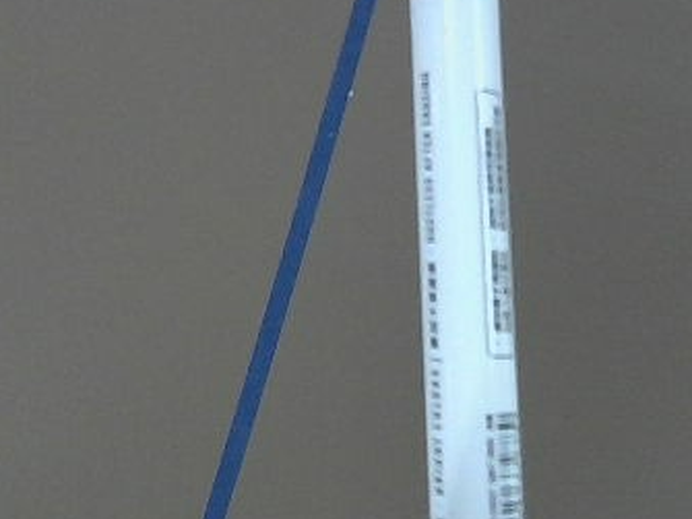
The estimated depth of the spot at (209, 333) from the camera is 46.8 cm.
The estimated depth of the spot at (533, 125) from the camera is 47.4 cm.
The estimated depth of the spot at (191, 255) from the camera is 46.5 cm.
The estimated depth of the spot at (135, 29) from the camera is 45.5 cm.
